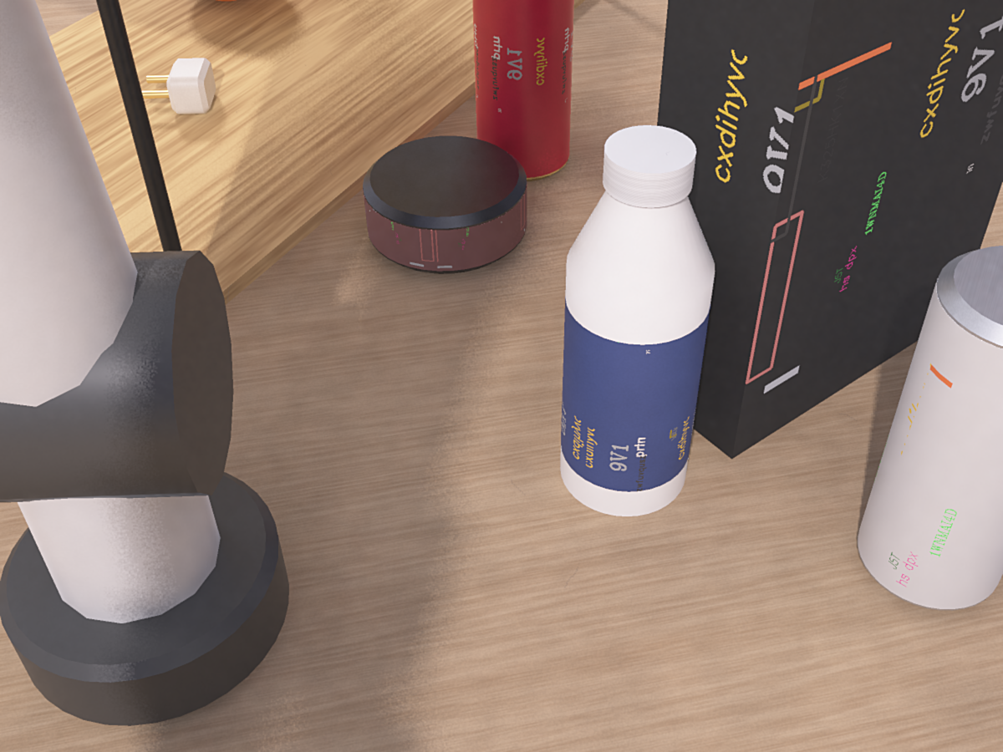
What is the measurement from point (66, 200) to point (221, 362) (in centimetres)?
10.0

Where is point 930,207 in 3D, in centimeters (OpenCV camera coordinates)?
(17.7, -6.9, 46.5)

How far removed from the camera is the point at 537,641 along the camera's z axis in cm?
41.4

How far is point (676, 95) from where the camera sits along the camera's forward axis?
0.41 meters

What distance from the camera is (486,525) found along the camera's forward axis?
45.4cm

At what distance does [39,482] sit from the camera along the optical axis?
12.67 inches

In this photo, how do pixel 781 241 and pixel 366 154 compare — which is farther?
pixel 366 154

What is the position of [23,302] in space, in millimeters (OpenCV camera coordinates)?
(-118, -18, 279)

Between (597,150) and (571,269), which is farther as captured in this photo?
(597,150)

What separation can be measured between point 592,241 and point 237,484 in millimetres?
162

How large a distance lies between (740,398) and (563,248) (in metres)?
0.17

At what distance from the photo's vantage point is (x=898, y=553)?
0.41 m

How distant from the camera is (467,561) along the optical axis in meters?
0.44

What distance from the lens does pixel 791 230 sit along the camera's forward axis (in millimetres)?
406

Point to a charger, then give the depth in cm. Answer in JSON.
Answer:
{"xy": [186, 86], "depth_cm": 66.8}

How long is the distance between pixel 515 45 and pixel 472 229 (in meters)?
0.10

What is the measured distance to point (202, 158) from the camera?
64.7 centimetres

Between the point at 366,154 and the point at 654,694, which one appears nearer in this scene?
the point at 654,694
